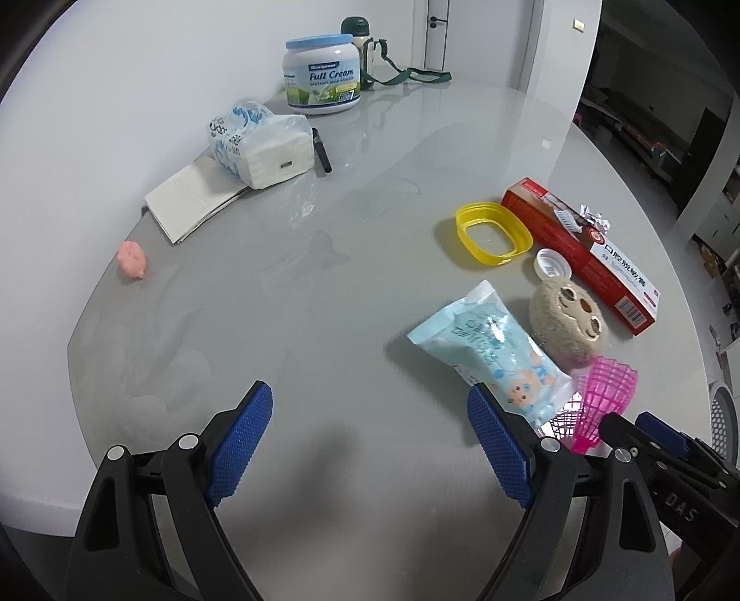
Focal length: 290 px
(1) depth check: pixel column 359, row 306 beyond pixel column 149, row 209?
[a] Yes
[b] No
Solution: [b] No
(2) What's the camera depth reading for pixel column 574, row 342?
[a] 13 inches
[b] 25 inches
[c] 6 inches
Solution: [c] 6 inches
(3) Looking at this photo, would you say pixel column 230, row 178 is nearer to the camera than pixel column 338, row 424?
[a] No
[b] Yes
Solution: [a] No
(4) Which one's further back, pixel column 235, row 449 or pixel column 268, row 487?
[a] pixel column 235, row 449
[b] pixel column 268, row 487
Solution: [b] pixel column 268, row 487
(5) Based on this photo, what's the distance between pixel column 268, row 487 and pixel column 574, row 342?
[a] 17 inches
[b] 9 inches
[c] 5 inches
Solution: [b] 9 inches
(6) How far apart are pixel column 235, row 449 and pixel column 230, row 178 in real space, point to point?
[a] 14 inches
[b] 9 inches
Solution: [a] 14 inches
